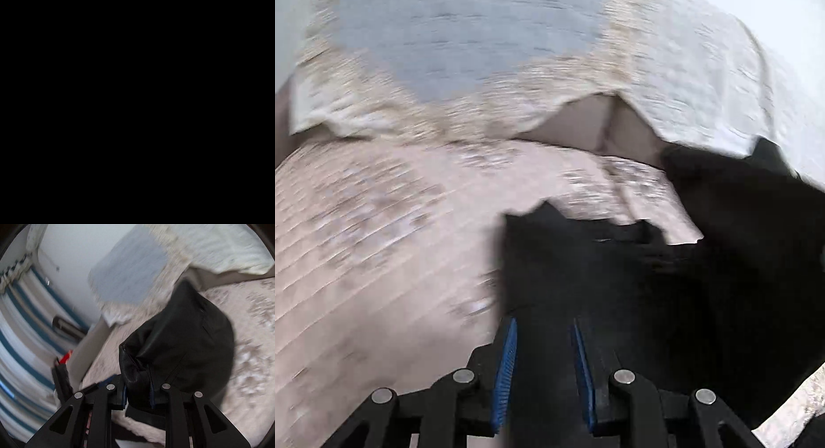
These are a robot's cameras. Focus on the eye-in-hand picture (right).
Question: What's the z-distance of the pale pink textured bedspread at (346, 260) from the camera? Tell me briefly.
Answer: Somewhere near 8.6 in.

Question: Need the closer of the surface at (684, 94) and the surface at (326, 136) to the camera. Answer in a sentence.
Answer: The surface at (326, 136) is closest.

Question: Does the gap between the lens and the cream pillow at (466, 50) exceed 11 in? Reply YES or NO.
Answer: YES

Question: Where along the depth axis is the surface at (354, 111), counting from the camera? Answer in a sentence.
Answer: It's about 15.3 in away.

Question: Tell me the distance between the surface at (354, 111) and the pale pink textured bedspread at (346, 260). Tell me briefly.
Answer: Best guess: 13.6 in.

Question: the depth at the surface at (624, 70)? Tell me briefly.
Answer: Close to 19.2 in.

